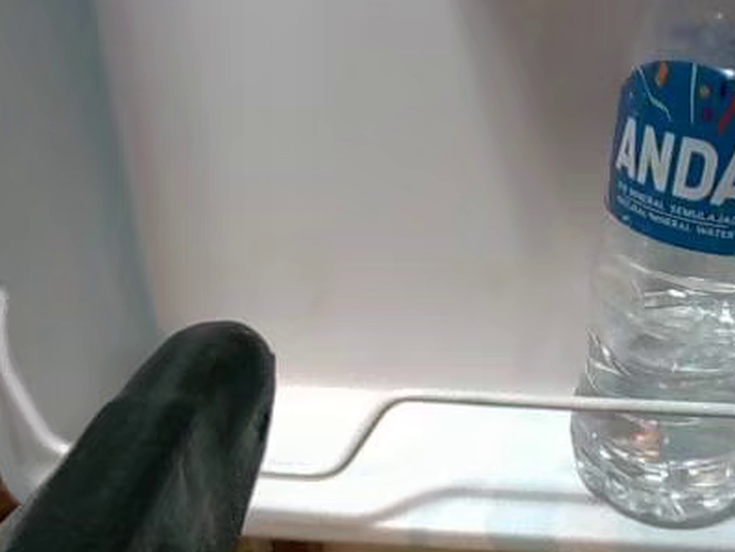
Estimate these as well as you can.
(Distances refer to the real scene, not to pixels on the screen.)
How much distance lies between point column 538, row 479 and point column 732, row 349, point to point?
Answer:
Approximately 7.7 cm.
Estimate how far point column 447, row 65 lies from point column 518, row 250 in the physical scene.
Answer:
Approximately 6.2 cm.
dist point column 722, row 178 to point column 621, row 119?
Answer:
Approximately 3.3 cm.
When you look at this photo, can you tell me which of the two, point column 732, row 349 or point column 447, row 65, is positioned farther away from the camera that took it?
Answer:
Point column 447, row 65.
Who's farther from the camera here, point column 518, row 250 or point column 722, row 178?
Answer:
Point column 518, row 250.
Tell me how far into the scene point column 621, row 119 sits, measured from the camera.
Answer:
Approximately 19.2 cm.
